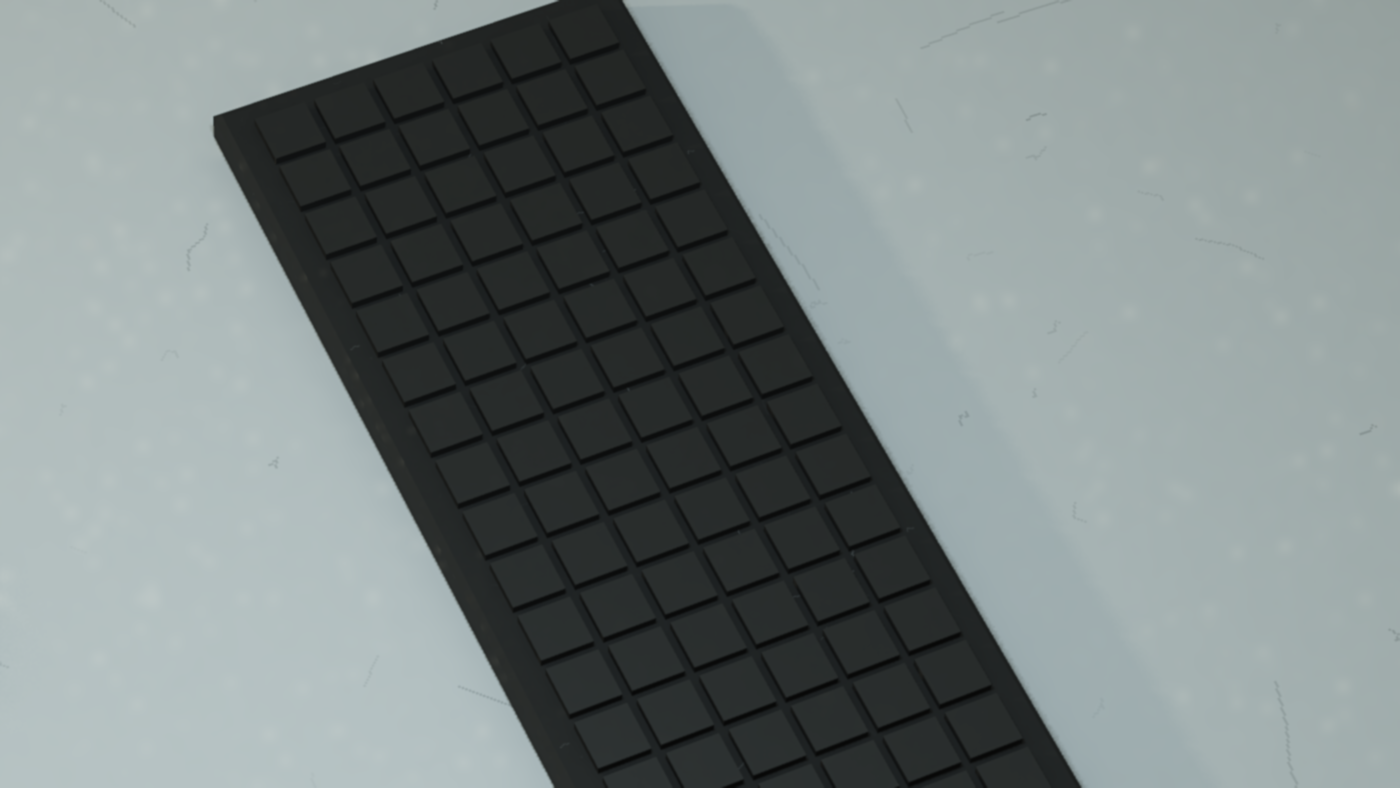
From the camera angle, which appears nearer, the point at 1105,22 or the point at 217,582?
the point at 217,582

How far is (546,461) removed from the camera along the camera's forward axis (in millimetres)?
1599

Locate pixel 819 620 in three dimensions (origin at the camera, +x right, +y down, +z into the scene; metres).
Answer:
(0.033, 0.063, 1.572)

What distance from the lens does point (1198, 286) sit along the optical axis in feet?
5.465

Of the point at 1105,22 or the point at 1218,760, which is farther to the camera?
the point at 1105,22

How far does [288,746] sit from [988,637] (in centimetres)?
19.7

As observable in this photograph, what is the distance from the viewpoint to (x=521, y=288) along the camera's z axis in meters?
1.634

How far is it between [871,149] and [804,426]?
0.383ft

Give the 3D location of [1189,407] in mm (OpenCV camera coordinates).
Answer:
(142, 4, 1641)

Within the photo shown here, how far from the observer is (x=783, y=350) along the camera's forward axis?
1625 millimetres

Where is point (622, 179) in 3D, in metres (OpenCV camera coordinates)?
(-0.023, -0.063, 1.658)

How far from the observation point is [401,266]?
1639 mm

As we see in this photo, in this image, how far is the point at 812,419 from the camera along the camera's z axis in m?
1.612

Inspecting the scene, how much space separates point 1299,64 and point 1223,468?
153mm

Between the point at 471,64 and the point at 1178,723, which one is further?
the point at 471,64

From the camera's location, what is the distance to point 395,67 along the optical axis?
66.23 inches

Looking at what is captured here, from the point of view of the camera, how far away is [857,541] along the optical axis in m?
1.588

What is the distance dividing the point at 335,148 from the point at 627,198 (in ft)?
0.289

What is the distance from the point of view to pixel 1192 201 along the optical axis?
66.30 inches

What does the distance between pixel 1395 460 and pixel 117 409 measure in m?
0.369

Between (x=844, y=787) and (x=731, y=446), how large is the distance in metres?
0.116
